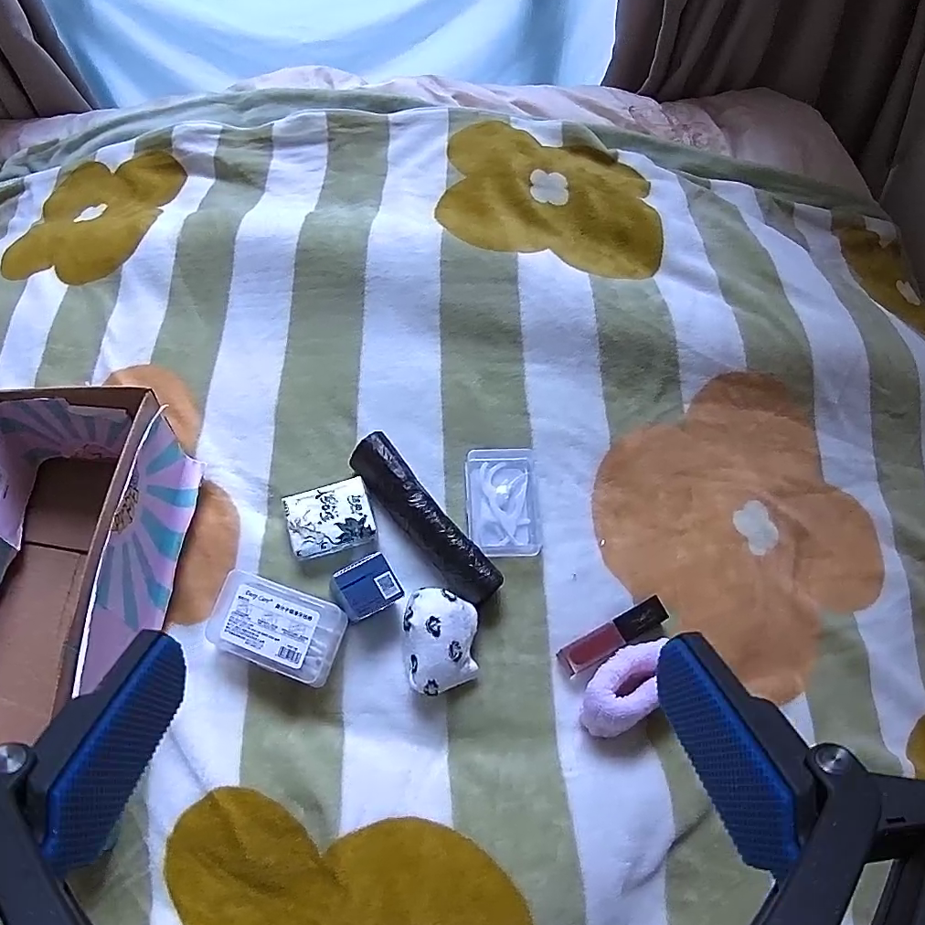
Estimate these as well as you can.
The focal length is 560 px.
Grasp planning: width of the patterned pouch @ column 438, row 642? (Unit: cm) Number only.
4.6
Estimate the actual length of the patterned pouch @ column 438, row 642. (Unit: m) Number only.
0.069
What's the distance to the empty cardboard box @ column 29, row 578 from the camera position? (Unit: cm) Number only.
38.0
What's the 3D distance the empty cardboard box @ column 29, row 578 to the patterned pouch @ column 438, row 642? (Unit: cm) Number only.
34.0
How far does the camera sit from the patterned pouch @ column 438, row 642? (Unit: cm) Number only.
34.3
